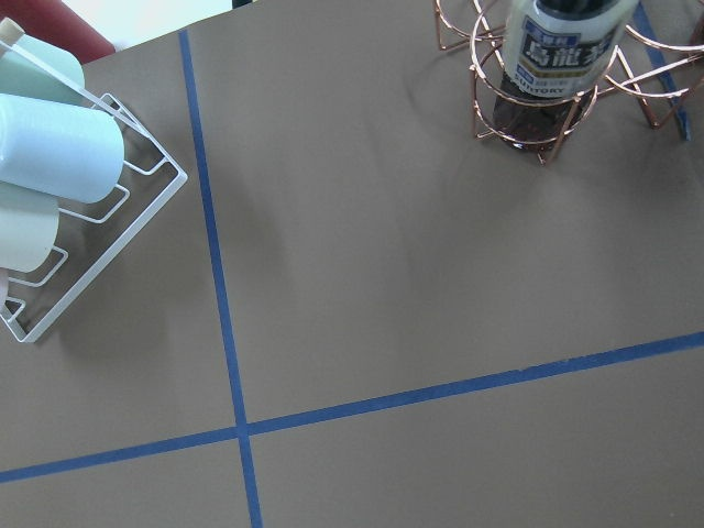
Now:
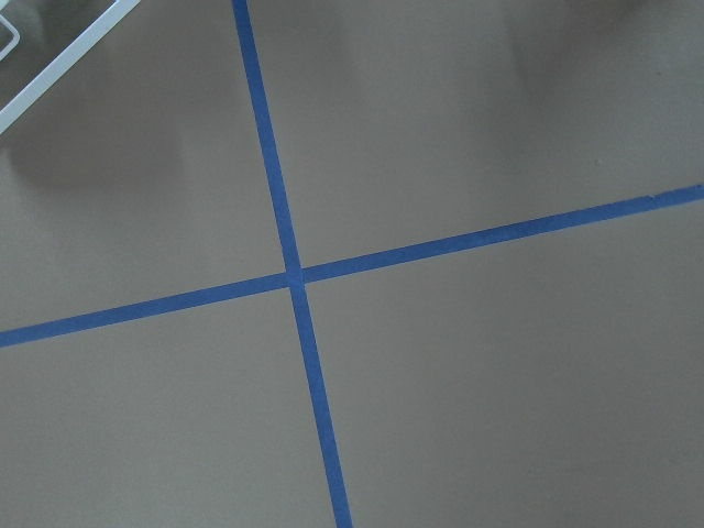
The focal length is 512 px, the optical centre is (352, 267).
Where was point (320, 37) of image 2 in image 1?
[265, 247]
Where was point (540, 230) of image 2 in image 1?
[428, 397]
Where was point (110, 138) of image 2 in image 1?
[123, 322]
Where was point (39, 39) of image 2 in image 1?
[82, 250]
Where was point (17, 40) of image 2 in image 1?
[66, 256]
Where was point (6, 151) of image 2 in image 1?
[57, 333]
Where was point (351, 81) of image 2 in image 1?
[286, 279]
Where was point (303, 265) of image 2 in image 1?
[248, 421]
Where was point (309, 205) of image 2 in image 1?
[254, 373]
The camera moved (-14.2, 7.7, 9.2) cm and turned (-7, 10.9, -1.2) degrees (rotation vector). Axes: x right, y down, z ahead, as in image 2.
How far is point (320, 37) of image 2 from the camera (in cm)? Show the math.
In image 1: (265, 247)
Lens distortion: small
With the camera's turn undone = (265, 247) rotated by (7, -10.9, 1.2) degrees = (159, 178)
Parallax in x = 159 - 320 = -161 px
Pixels from centre = 159 - 352 = -193 px
Depth = (focal length · move right - pixels from centre · move ahead) / parallax = (512 · (-14.2) - (-193) · 9.2) / (-161) = (-7270.4 - (-1775.6)) / (-161) = -5494.8 / (-161) = 34.1 cm
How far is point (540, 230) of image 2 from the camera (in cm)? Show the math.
In image 1: (428, 397)
Lens distortion: small
With the camera's turn undone = (428, 397) rotated by (7, -10.9, 1.2) degrees = (327, 332)
Parallax in x = 327 - 540 = -213 px
Pixels from centre = 327 - 352 = -25 px
Depth = (focal length · move right - pixels from centre · move ahead) / parallax = (512 · (-14.2) - (-25) · 9.2) / (-213) = (-7270.4 - (-230)) / (-213) = -7040.4 / (-213) = 33.1 cm
